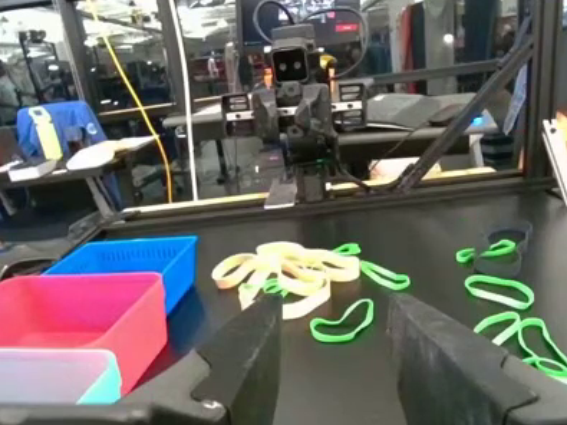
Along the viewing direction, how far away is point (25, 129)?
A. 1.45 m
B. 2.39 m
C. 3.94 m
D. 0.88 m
B. 2.39 m

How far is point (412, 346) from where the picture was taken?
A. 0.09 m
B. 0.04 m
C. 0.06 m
A. 0.09 m

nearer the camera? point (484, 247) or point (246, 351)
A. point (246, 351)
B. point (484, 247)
A. point (246, 351)

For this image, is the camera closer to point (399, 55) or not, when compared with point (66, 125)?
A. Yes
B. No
B. No

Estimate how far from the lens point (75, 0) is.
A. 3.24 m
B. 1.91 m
A. 3.24 m

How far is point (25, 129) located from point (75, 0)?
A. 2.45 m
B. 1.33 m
B. 1.33 m

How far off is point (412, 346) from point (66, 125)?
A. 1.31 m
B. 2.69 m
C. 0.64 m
B. 2.69 m

